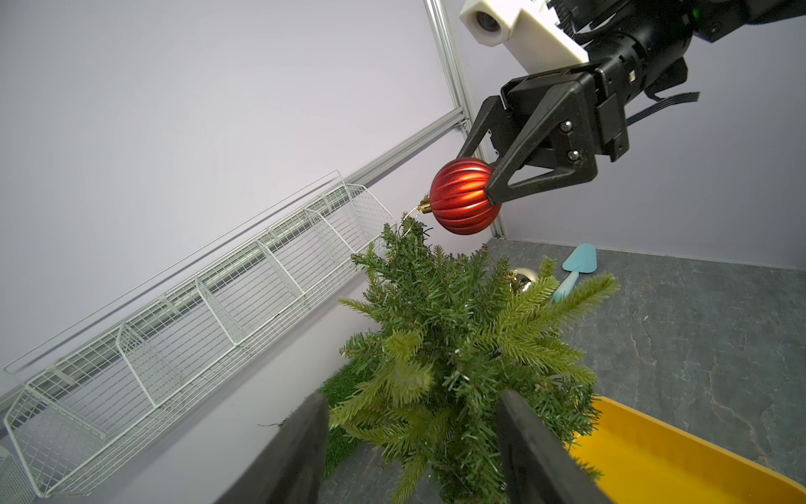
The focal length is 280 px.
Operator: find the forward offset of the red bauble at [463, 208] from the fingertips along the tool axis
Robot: 12.4 centimeters from the fingertips.
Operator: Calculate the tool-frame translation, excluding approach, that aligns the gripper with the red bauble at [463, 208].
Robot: Move the gripper 3.9 centimeters right and 2.3 centimeters up.
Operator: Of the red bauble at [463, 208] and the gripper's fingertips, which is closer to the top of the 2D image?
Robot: The red bauble at [463, 208] is nearer the top of the 2D image than the gripper's fingertips.
